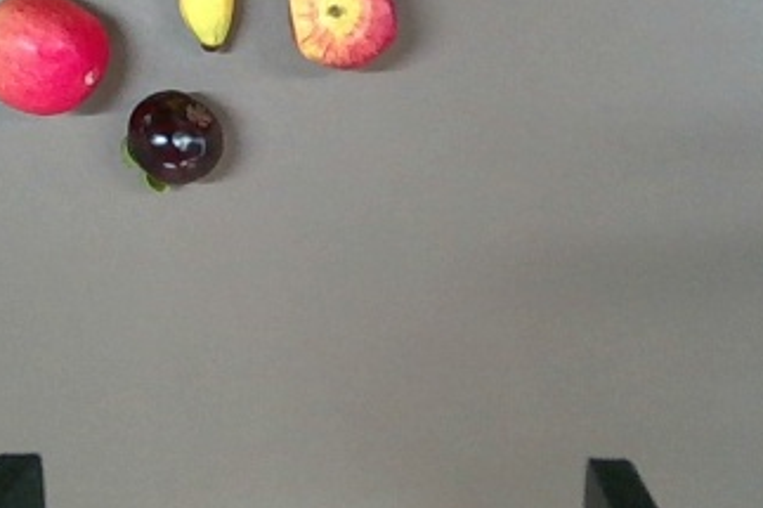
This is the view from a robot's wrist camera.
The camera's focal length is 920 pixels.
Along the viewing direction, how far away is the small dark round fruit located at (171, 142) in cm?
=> Roughly 56.9 cm
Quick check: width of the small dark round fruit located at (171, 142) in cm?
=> Roughly 5.6 cm
